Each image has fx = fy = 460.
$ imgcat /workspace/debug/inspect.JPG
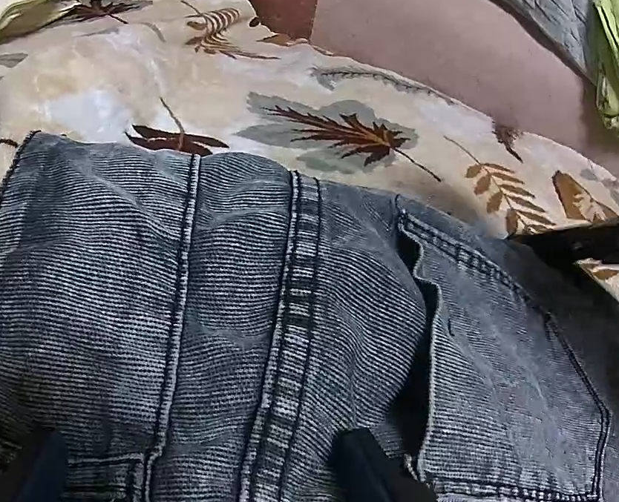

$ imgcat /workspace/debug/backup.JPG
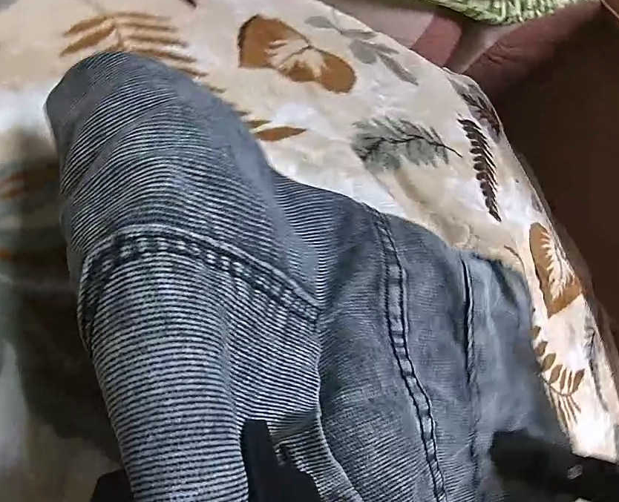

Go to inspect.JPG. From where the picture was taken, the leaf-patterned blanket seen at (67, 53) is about 0.207 metres away.
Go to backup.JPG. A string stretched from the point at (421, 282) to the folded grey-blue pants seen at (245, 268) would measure 0.098 metres.
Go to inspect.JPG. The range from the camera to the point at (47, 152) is 0.141 metres.
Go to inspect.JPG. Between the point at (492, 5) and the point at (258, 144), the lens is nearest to the point at (258, 144).
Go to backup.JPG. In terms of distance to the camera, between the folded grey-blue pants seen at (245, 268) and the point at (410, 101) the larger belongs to the point at (410, 101).
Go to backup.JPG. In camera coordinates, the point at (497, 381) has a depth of 0.194 metres.
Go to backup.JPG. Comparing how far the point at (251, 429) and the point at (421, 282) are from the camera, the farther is the point at (421, 282).
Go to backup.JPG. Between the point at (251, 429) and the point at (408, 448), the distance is 0.073 metres.
